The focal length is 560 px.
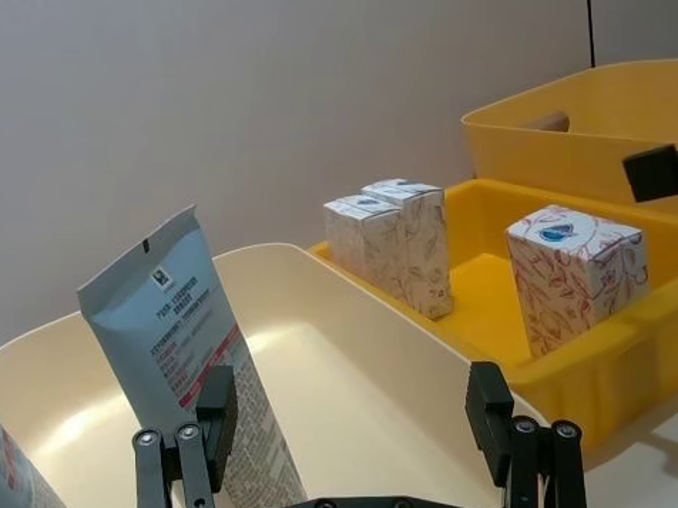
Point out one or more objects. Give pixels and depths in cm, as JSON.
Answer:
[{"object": "tubes", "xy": [185, 347], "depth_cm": 19.6}]

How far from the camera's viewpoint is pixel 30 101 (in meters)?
0.395

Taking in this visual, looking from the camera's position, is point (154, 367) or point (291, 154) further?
point (291, 154)

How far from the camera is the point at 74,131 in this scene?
0.411 m

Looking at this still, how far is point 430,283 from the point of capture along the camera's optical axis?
40.9 cm

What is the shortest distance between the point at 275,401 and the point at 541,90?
15.52 inches

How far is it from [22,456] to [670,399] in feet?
1.025

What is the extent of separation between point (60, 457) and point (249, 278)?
0.620ft

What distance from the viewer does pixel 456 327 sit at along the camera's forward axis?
1.340 feet

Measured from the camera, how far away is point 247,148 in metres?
0.464

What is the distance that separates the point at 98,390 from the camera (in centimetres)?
42.6

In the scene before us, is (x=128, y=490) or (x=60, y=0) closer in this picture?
(x=128, y=490)

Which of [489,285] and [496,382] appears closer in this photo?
[496,382]

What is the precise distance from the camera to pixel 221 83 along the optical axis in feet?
1.451

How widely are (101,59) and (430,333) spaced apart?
1.016ft

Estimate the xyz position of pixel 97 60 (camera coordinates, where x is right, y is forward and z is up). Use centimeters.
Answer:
(-17.3, 40.5, 13.9)

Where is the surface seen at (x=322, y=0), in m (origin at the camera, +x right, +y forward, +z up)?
(-0.013, 0.457, 0.203)

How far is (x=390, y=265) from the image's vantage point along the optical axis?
387mm
